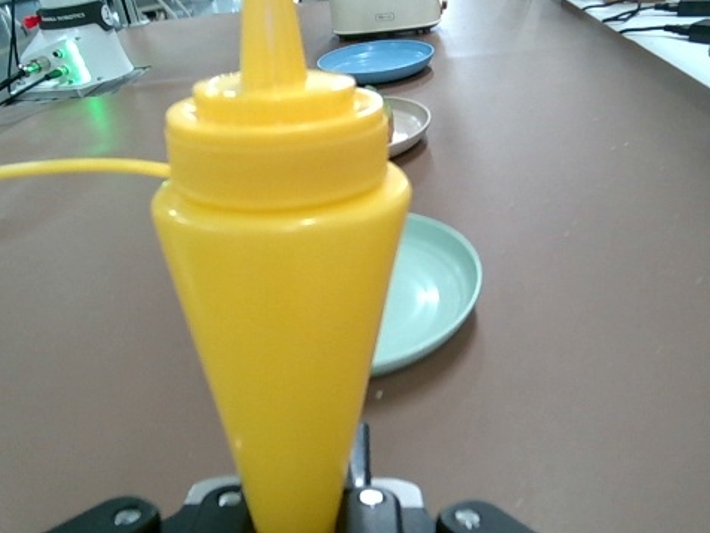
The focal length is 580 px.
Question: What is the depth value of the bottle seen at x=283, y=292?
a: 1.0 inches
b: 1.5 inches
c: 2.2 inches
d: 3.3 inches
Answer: d: 3.3 inches

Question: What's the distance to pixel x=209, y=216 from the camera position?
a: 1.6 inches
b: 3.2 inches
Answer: b: 3.2 inches

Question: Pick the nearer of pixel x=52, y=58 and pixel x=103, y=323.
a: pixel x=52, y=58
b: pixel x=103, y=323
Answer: b: pixel x=103, y=323

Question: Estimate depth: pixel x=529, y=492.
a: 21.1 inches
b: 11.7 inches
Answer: b: 11.7 inches

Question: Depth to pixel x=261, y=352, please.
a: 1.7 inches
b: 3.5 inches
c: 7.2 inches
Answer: b: 3.5 inches

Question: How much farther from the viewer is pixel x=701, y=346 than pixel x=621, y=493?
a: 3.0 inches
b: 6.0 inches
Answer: a: 3.0 inches

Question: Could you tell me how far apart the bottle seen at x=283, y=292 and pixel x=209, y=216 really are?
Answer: 0.6 inches

